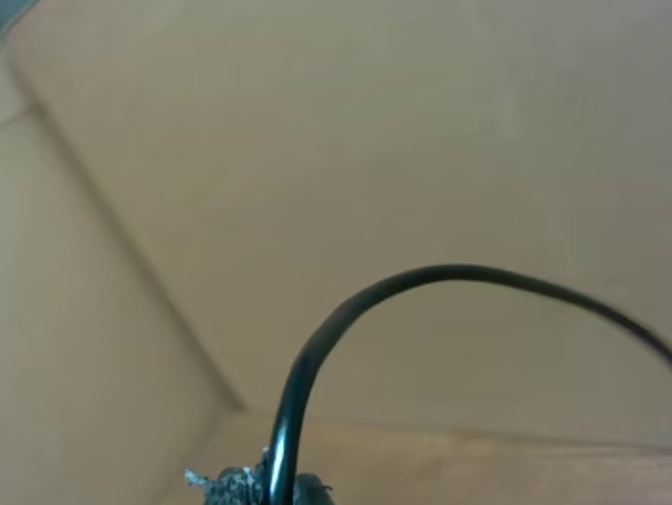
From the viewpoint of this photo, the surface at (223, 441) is 1.132 meters away.
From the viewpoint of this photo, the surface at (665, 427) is 0.685 meters away.
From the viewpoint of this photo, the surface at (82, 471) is 0.979 meters away.
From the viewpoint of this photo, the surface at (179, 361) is 1.142 meters away.
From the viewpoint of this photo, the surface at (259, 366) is 1.053 meters away.
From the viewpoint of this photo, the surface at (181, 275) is 1.015 meters away.
